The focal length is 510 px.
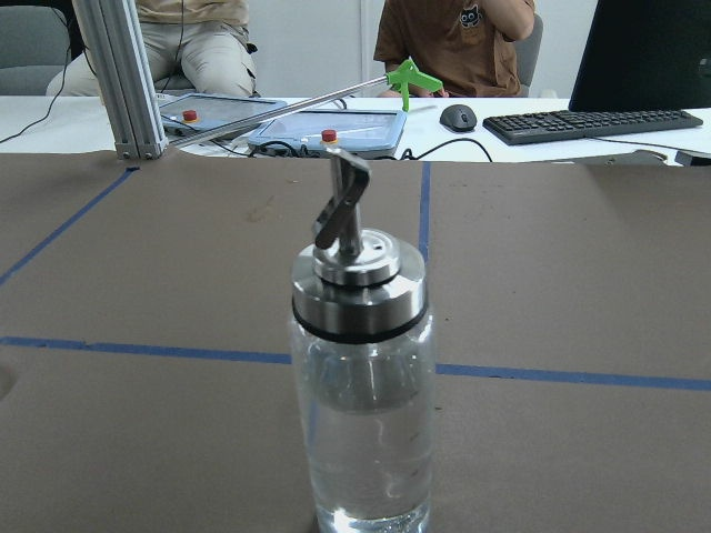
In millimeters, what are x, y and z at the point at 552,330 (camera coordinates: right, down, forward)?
(156, 52, 409)

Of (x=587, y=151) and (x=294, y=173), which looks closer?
(x=294, y=173)

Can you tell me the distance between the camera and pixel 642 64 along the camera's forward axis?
2.373ft

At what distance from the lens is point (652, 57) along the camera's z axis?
71.8cm

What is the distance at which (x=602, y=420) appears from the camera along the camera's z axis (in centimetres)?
33.3

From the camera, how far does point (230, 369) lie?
0.381 metres

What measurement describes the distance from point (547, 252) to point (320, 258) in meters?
0.378

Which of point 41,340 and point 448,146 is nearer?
point 41,340

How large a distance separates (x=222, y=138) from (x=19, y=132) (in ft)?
1.656

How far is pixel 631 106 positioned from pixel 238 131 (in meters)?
0.722

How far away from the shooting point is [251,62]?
1.573 meters

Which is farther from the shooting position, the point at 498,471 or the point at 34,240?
the point at 34,240

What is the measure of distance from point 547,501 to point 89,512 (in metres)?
0.257

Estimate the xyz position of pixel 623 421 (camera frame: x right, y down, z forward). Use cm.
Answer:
(17.3, 10.2, 33.3)

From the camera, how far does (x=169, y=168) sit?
27.74 inches

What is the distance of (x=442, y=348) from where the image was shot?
0.394 m

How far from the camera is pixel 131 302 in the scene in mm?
452
